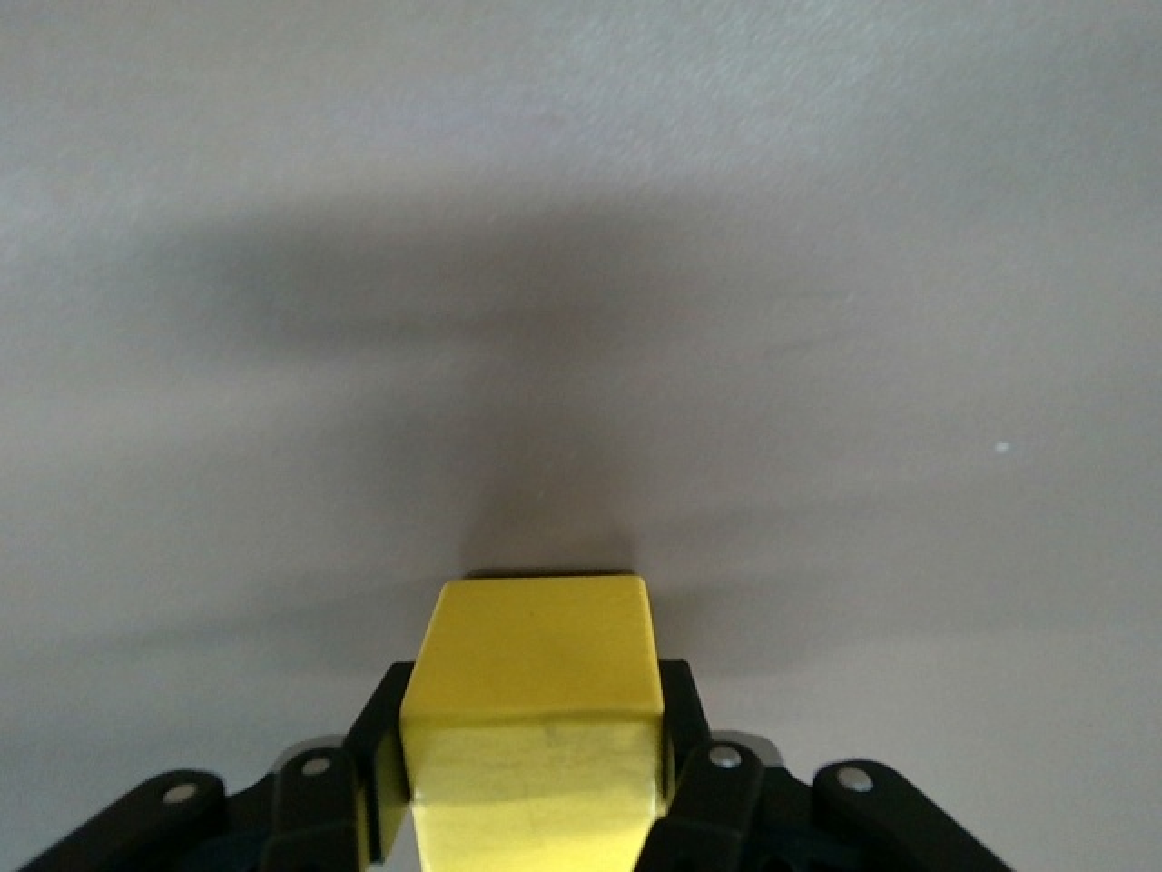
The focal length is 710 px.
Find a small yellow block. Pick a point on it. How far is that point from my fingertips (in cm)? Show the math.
Where the fingertips would meet: pixel (539, 694), depth ≈ 16.4 cm
Small yellow block: pixel (532, 718), depth ≈ 12.0 cm
Ahead = object depth - fingertip depth = 12.0 - 16.4 = -4.4 cm
Right of the fingertips ≈ 0.2 cm
Down from the fingertips ≈ -1.2 cm
Distance = √(ahead² + right² + down²) = √((-4.4)² + 0.2² + (-1.2)²) = 4.6 cm
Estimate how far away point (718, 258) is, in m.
0.142
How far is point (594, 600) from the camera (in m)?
0.154
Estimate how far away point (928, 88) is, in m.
0.131
